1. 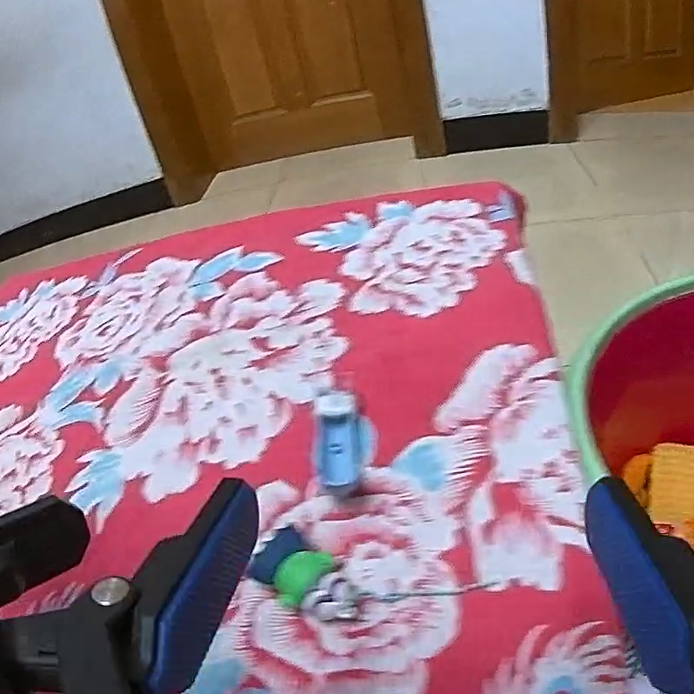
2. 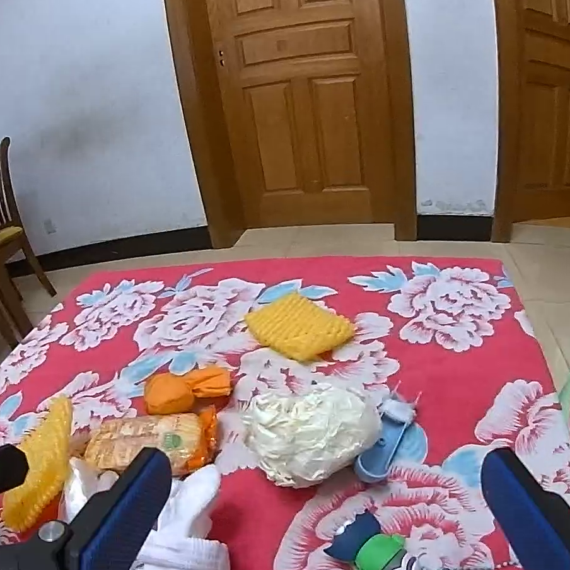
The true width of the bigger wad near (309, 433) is 5 centimeters.
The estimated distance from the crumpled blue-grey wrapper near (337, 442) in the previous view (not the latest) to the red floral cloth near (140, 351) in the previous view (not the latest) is 18 centimeters.
